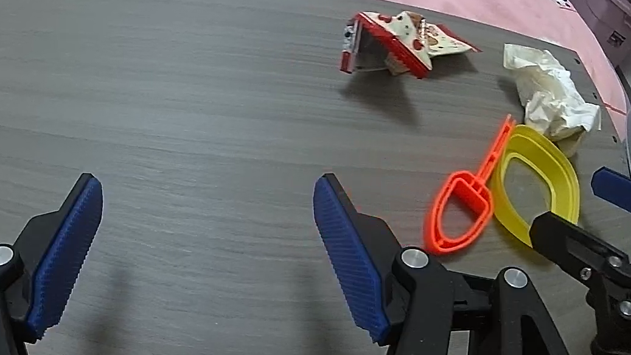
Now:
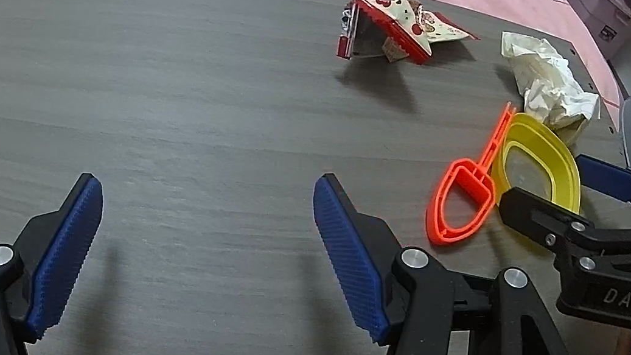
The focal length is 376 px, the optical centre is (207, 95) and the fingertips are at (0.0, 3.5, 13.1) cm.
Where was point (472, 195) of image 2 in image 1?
[470, 206]
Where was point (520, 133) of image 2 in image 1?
[520, 145]
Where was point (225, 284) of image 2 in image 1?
[227, 288]
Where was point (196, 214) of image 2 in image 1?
[199, 221]
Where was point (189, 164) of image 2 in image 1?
[192, 173]
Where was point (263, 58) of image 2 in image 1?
[267, 70]
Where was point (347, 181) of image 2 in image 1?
[347, 183]
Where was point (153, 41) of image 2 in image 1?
[158, 55]
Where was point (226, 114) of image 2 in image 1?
[228, 125]
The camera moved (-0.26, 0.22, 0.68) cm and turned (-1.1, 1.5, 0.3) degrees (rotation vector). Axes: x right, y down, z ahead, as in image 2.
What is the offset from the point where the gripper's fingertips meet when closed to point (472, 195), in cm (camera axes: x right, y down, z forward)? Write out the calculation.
In image 1: (470, 206)
Lens distortion: significant, but it mostly cancels in the depth
With the camera's turn undone = (470, 206) rotated by (1.1, -1.5, -0.3) degrees = (455, 195)
Shift in x = 455 - 472 = -17 px
Pixels from centre = 455 - 207 = 248 px
Depth = (focal length × move right - pixels from centre × move ahead) / shift = (376 × (-0.26) - 248 × 0.68) / (-17) = (-97.76 - 168.64) / (-17) = -266.4 / (-17) = 15.7 cm
Right of the camera ≈ 14.1 cm
Down from the camera ≈ 5.3 cm
From the fingertips = (right, down, depth) - fingertips = (14.1, 5.3, 15.7) - (0.0, 3.5, 13.1) = (14.1, 1.8, 2.6) cm
If I closed now, would that point be between the fingertips? no
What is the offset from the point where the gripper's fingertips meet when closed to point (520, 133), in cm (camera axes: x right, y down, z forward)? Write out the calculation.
In image 1: (520, 145)
Lens distortion: significant, but it mostly cancels in the depth
With the camera's turn undone = (520, 145) rotated by (1.1, -1.5, -0.3) degrees = (503, 135)
Shift in x = 503 - 520 = -17 px
Pixels from centre = 503 - 207 = 296 px
Depth = (focal length × move right - pixels from centre × move ahead) / shift = (376 × (-0.26) - 296 × 0.68) / (-17) = (-97.76 - 201.28) / (-17) = -299.04 / (-17) = 17.6 cm
Right of the camera ≈ 20.0 cm
Down from the camera ≈ 2.5 cm
From the fingertips = (right, down, depth) - fingertips = (20.0, 2.5, 17.6) - (0.0, 3.5, 13.1) = (20.0, -1.0, 4.5) cm
If I closed now, would that point be between the fingertips? no
